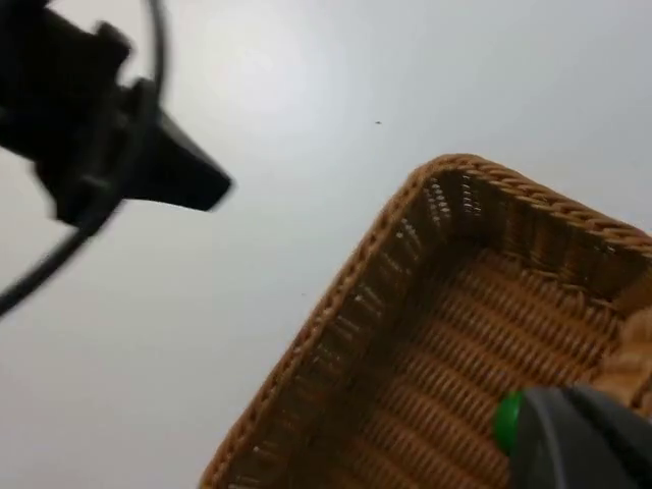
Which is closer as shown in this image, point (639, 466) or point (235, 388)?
point (639, 466)

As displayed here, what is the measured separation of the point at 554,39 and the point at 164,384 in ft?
1.349

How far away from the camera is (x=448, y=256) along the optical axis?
454 mm

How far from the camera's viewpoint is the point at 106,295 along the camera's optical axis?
20.68 inches

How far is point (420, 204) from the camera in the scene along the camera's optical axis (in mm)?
423

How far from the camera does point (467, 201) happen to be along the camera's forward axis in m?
0.426

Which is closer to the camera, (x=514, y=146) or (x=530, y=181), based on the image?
(x=530, y=181)

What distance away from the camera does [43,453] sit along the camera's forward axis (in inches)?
19.47

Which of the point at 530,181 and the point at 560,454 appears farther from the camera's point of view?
the point at 530,181

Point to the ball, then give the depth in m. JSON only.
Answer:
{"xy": [506, 420], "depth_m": 0.386}

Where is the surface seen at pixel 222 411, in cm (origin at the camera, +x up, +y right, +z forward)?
(-11.2, -7.7, 46.9)

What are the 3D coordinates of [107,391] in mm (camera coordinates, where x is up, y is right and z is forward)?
(-103, -173, 497)

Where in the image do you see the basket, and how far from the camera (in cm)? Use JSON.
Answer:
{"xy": [336, 337], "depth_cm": 42.7}

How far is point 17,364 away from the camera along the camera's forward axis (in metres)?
0.526

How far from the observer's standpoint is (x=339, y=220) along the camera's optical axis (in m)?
0.494

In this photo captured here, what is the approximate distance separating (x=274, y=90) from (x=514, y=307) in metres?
0.279

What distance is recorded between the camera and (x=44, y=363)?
520 millimetres

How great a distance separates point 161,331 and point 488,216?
0.886 ft

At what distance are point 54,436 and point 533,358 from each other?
0.370 m
